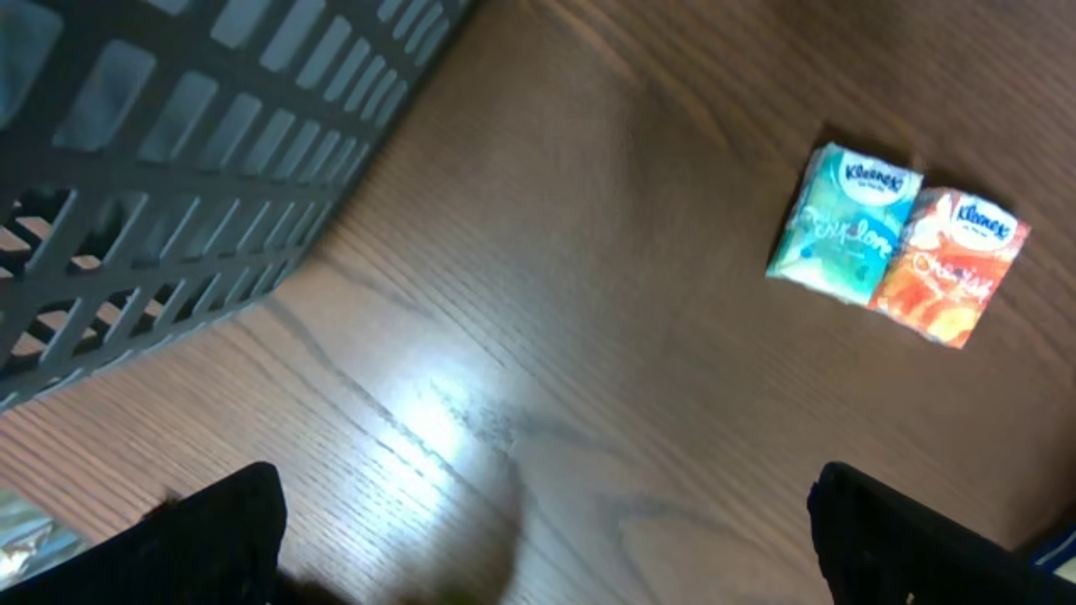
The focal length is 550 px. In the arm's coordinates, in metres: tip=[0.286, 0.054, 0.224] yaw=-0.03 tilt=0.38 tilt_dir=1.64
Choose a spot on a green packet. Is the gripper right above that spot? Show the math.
Green packet: pixel (858, 194)
Going straight down, the gripper lands at: (555, 329)
Error right in the image ≈ 0.157 m
Error up in the image ≈ 0.078 m
Image right, in the arm's axes = (cos(yaw), sin(yaw)) = (cos(-0.03), sin(-0.03)) = (1.000, -0.030)
Image up, in the arm's axes = (-sin(yaw), cos(yaw)) = (0.030, 1.000)
Move = error right * image right + error up * image up = 0.157 * (1.000, -0.030) + 0.078 * (0.030, 1.000) = (0.159, 0.073) m
Target = tip + move = (0.286, 0.054) + (0.159, 0.073) = (0.445, 0.127) m
Length of the move = sqrt(0.159^2 + 0.073^2) = 0.175 m
Lined up (within 0.02 m)? 0.175 >= 0.02, so no
